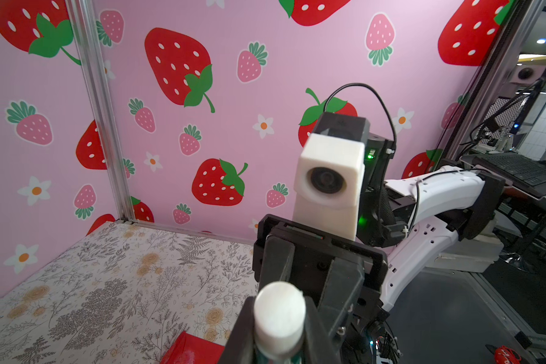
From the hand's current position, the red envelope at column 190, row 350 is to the left.
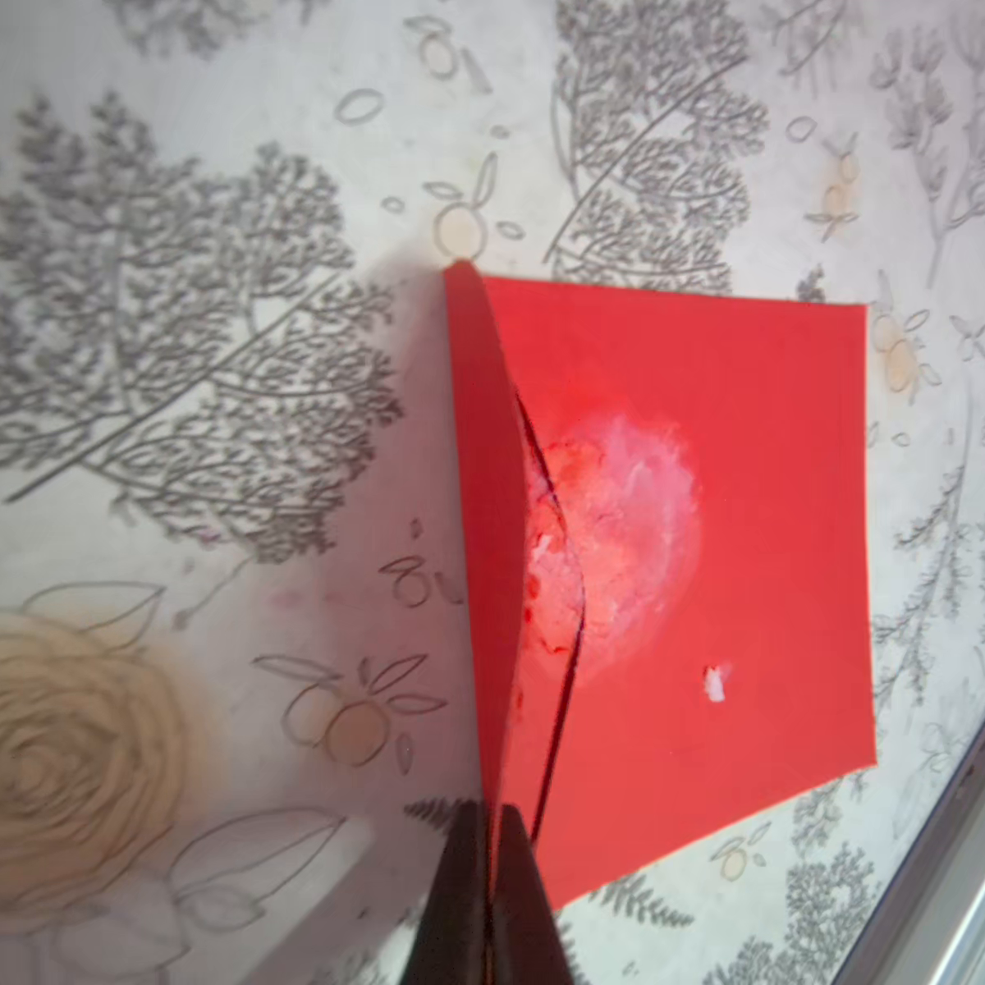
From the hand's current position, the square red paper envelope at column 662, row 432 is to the right.
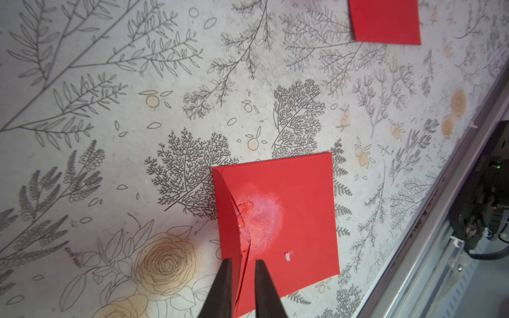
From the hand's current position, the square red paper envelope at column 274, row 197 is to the right.
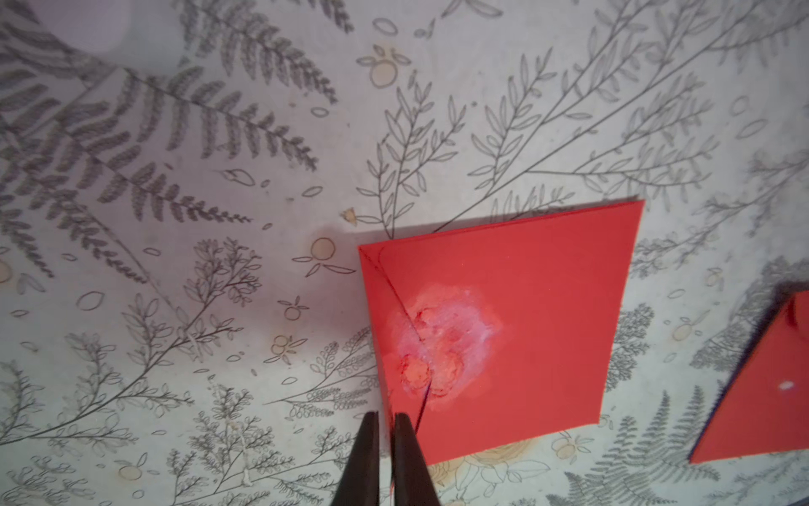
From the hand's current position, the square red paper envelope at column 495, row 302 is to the right.
